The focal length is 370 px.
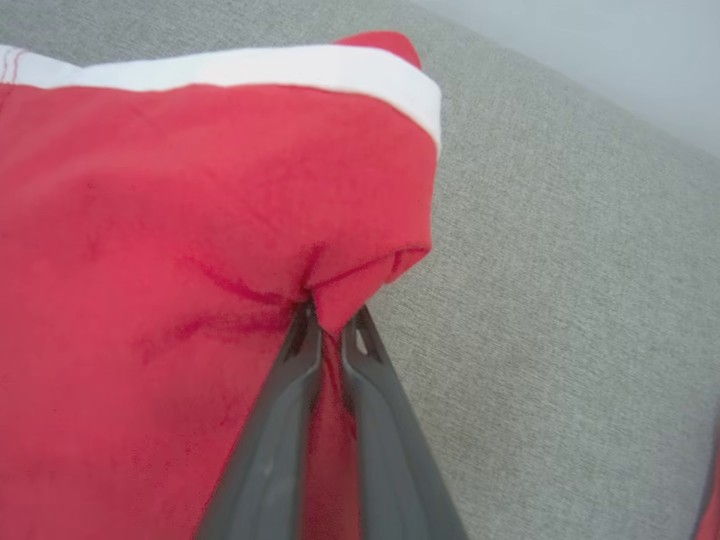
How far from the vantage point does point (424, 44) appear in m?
0.229

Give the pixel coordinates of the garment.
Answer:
(127, 262)

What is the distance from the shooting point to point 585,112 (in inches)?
9.15

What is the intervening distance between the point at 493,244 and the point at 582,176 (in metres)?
0.076

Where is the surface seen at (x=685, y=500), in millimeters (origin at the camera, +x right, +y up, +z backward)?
(149, -105, -159)

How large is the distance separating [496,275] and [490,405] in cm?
6.0

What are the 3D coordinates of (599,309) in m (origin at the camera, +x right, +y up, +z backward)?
(0.117, -0.019, -0.182)

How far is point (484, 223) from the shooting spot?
0.186 m

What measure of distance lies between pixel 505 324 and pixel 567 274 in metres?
0.045

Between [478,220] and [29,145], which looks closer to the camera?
[29,145]

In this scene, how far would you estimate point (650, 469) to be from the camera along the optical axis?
0.528 ft

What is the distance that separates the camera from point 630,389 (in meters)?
0.171

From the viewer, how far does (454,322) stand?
0.165 meters

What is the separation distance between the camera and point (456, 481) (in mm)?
146

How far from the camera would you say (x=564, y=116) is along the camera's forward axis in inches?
8.95

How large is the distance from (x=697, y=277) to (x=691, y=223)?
1.36 inches
